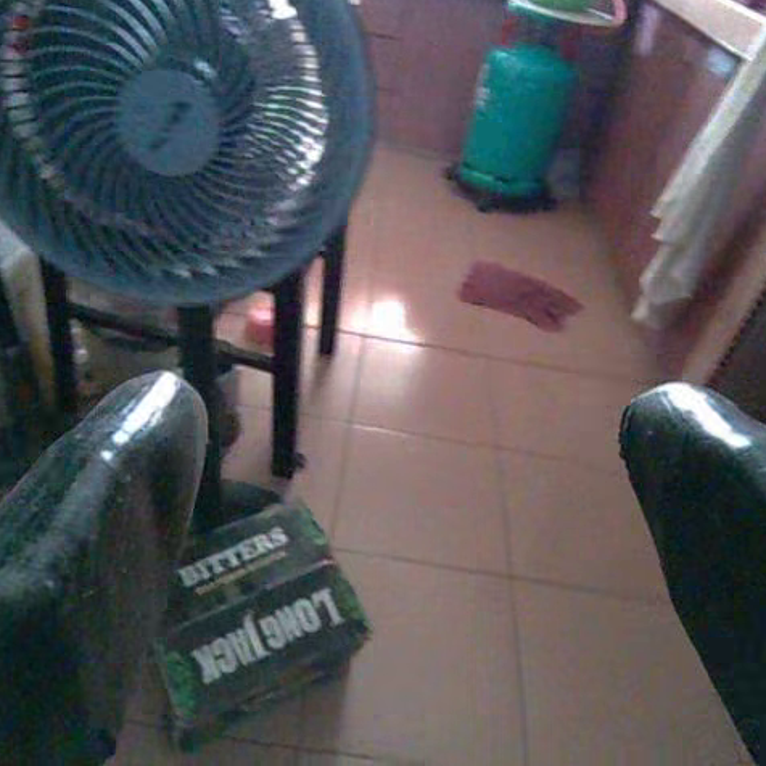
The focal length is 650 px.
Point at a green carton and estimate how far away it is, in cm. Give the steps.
Location: (264, 620)
Edges: (160, 664), (337, 566)
Size in pixels = √((337 − 160)² + (664 − 566)²) = 202 px
True size ≈ 21.8 cm
Distance = focal length × true size / size in pixels = 650 × 21.8 / 202 = 70.1 cm
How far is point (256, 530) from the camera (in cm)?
78.9
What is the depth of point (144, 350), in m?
1.013
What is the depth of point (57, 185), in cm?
41.0
